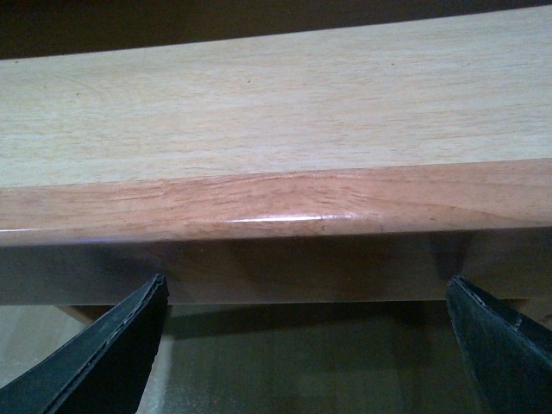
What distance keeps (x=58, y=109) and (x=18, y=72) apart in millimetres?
53

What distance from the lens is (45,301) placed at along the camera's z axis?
0.12 m

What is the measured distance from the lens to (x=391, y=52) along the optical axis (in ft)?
0.53

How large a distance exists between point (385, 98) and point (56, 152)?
13.8 cm

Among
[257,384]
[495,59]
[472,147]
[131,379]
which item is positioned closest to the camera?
[131,379]

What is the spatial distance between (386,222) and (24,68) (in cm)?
21.5

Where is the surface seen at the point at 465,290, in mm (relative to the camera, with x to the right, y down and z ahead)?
(51, 21, 92)

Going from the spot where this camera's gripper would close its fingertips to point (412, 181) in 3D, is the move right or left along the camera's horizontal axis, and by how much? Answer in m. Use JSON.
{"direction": "right", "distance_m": 0.027}

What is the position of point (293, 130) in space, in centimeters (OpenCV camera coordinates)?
(0.7, -3.1, 13.4)

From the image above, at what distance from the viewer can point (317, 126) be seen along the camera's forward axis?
134 millimetres

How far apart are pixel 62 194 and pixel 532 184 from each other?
12.6 centimetres

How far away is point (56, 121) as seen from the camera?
0.16 m

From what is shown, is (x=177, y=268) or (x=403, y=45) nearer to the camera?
(x=177, y=268)

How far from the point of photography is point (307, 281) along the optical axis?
4.01 inches

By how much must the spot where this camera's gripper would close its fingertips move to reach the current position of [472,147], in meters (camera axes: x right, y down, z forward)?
(0.059, -0.044, 0.017)

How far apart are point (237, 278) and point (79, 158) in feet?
0.29

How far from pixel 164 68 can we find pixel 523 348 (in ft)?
0.60

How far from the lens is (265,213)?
86 millimetres

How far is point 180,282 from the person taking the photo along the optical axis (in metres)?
0.11

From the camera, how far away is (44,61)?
19.2 cm

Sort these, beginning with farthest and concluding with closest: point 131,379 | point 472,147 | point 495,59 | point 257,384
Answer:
point 257,384 → point 495,59 → point 472,147 → point 131,379

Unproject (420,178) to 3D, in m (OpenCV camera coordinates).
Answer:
(0.037, -0.008, 0.088)

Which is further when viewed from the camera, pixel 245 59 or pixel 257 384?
pixel 257 384

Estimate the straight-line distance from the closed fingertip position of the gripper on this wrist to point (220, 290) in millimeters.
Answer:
27

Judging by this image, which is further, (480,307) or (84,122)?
(84,122)

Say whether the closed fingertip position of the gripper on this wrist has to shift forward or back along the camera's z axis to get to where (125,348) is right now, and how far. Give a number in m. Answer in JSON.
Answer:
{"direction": "back", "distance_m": 0.022}

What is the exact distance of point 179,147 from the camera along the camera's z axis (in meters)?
0.14
